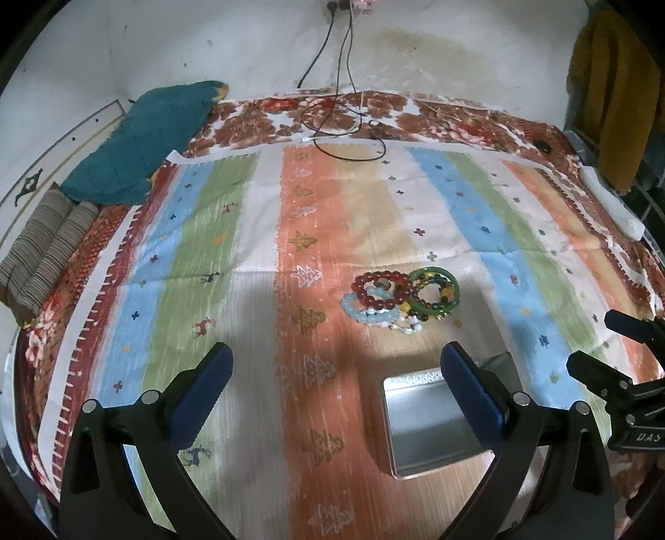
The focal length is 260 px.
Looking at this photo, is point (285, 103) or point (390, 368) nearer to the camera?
point (390, 368)

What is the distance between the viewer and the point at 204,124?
67.0 cm

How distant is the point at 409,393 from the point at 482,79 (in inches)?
45.33

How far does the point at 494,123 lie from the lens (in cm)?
73.6

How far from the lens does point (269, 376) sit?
252 mm

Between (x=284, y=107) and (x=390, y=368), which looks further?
(x=284, y=107)

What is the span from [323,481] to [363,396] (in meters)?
0.101

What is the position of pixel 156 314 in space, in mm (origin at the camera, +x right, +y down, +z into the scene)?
(-256, 58, 296)

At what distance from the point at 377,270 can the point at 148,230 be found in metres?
0.441

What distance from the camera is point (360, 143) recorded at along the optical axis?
1.971ft

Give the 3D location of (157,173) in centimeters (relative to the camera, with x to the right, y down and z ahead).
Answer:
(-45.7, -25.5, 49.7)

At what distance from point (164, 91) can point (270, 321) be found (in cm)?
96.2

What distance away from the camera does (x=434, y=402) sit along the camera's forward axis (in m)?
0.237

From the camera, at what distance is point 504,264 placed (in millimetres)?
362

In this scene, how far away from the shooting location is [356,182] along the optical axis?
19.21 inches

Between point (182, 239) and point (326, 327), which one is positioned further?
point (182, 239)

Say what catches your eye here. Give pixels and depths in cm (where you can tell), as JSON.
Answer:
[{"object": "green bangle", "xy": [437, 272]}, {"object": "pale blue bead bracelet", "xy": [360, 314]}, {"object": "open metal tin", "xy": [416, 380], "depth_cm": 22.3}, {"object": "teal cushion", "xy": [150, 137], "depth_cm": 49.9}, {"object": "white roll", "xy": [611, 200]}, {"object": "folded striped blanket", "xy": [46, 245]}]

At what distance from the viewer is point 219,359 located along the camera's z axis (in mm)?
95
